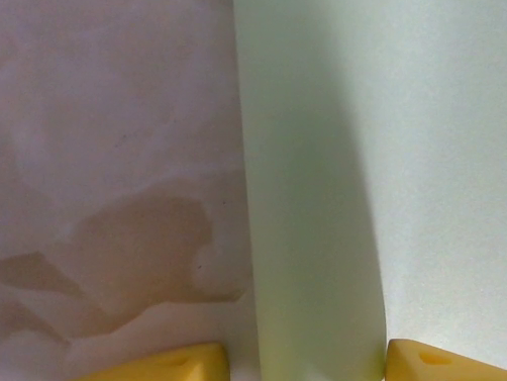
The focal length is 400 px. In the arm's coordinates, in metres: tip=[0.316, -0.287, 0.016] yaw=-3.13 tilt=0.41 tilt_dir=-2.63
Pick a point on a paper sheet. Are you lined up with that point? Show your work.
Paper sheet: at (409, 93)
Going straight down, the gripper lands at: (303, 357)
Offset right in the picture ≈ 0.024 m
Offset up in the picture ≈ 0.060 m
Picture right, in the arm's axes = (cos(yaw), sin(yaw)) = (cos(-3.13), sin(-3.13)) = (-1.000, -0.012)
Picture up, in the arm's axes = (-sin(yaw), cos(yaw)) = (0.012, -1.000)
Move = offset right · picture right + offset up · picture up = 0.024 · (-1.000, -0.012) + 0.060 · (0.012, -1.000) = (-0.023, -0.060) m
Goal = tip + move = (0.316, -0.287) + (-0.023, -0.060) = (0.293, -0.347) m
Length of the move = √((-0.023)² + (-0.060)²) = 0.064 m
Lined up (within 0.02 m)? 0.064 ≥ 0.02, so no
